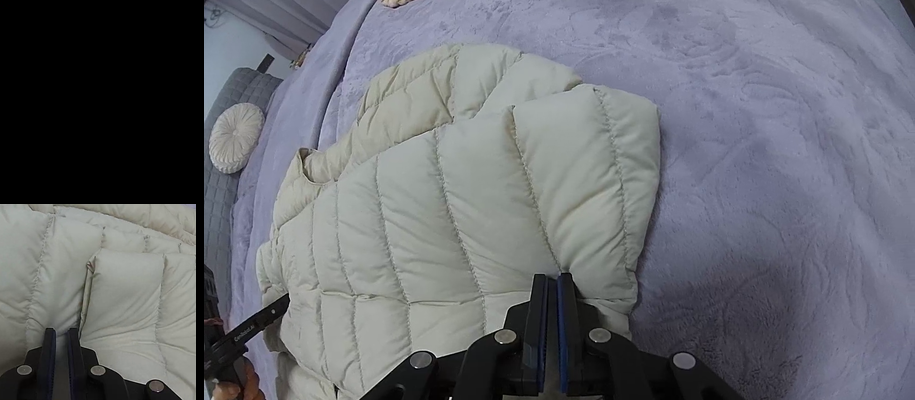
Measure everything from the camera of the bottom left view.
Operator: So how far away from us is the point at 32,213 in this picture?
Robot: That's 102 millimeters.
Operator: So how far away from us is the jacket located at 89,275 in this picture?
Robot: That's 110 millimeters.
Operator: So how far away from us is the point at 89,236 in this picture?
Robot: That's 111 millimeters.
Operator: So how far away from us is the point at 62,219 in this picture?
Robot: That's 111 millimeters.
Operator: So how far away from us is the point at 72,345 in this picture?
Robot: That's 96 millimeters.
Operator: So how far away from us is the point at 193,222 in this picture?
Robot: That's 202 millimeters.
